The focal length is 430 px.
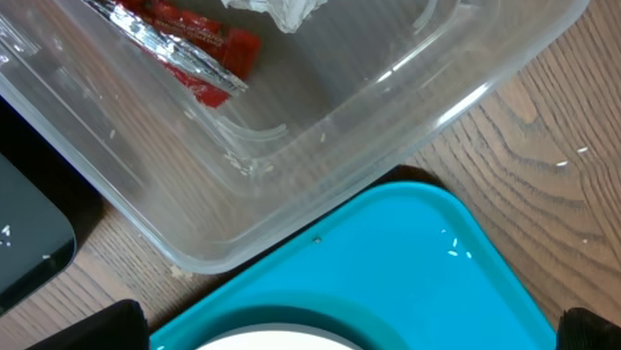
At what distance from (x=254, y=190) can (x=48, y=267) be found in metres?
0.145

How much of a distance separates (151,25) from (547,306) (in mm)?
300

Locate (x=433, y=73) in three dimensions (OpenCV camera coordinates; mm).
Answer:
(72, -59, 243)

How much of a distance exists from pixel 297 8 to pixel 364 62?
0.178ft

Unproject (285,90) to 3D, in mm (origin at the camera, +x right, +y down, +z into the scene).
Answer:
(-14, -49, 252)

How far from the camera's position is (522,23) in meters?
0.232

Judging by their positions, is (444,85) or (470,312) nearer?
(444,85)

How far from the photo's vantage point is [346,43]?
0.241 meters

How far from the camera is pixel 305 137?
25.9 cm

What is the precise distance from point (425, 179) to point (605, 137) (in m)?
0.115

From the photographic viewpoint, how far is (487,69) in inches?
9.48

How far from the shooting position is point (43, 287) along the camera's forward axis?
30.8 centimetres

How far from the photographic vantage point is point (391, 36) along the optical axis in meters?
0.238

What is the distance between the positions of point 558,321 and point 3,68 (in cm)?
38.6

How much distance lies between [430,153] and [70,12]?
0.218 meters

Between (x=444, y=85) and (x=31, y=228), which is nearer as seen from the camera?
(x=444, y=85)

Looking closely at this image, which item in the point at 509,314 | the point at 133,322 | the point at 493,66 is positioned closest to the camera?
the point at 133,322

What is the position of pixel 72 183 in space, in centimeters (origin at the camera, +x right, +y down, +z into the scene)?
(-14.2, 0.5, 27.3)

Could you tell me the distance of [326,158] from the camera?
263 millimetres

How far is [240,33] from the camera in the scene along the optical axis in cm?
22.0

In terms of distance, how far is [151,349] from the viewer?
0.995ft

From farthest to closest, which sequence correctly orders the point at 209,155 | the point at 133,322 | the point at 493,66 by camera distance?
the point at 209,155
the point at 493,66
the point at 133,322

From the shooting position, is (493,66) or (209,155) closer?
(493,66)
